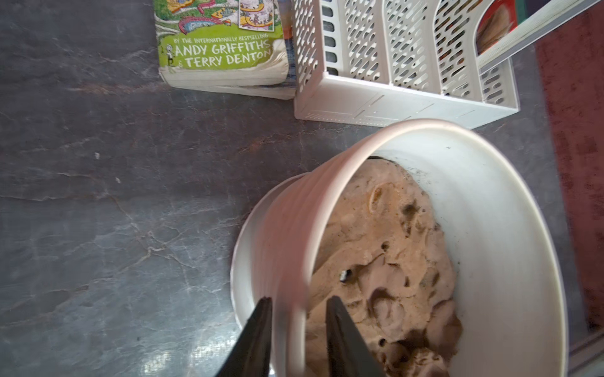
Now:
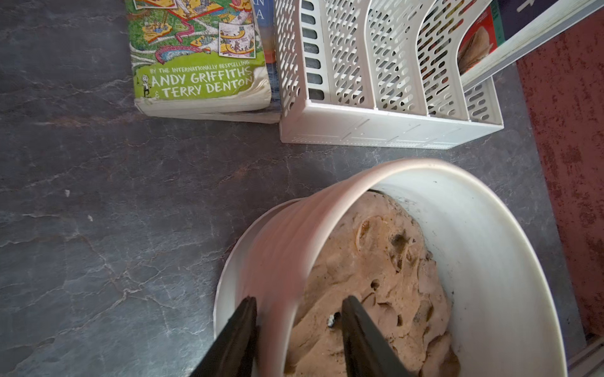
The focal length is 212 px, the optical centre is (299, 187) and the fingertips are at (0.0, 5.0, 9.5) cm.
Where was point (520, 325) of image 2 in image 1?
[523, 289]
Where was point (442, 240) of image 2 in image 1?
[451, 212]
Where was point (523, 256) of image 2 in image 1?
[529, 221]
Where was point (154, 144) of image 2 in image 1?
[176, 114]
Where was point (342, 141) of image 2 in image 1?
[354, 120]
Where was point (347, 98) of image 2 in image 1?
[361, 76]
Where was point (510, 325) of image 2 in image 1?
[512, 287]
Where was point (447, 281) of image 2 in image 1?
[454, 252]
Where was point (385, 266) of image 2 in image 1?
[395, 230]
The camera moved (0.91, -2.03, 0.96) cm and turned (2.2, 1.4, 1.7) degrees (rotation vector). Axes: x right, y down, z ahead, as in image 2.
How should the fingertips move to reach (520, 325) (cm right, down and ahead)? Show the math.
Match in image 1: (523, 289)
Lens distortion: small
Corrected for the turn = (523, 289) rotated by (-2.2, -1.4, -1.7) degrees = (519, 290)
Shift in y = 290 - 325 = -35 px
Pixels from centre = 290 - 187 = 103 px
Depth = (focal length · move down - pixels from centre · move ahead) / shift = (212 · (-2.03) - 103 · 0.96) / (-35) = (-430.36 - 98.88) / (-35) = -529.24 / (-35) = 15.1 cm
Right of the camera ≈ 15.8 cm
Down from the camera ≈ 9.3 cm
From the fingertips = (right, down, depth) - fingertips = (15.8, 9.3, 15.1) - (0.0, 5.0, 9.5) = (15.8, 4.3, 5.6) cm
Would closing now pinch that exact spot? no
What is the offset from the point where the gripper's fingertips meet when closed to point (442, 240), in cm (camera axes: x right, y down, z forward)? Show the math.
Match in image 1: (451, 212)
Lens distortion: small, but non-square pixels can throw off triangulation
Estimated depth ≈ 17.0 cm
Right of the camera ≈ 11.5 cm
Down from the camera ≈ 4.0 cm
From the fingertips = (right, down, depth) - fingertips = (11.5, 4.0, 17.0) - (0.0, 5.0, 9.5) = (11.5, -1.0, 7.5) cm
Would closing now pinch that exact spot? no
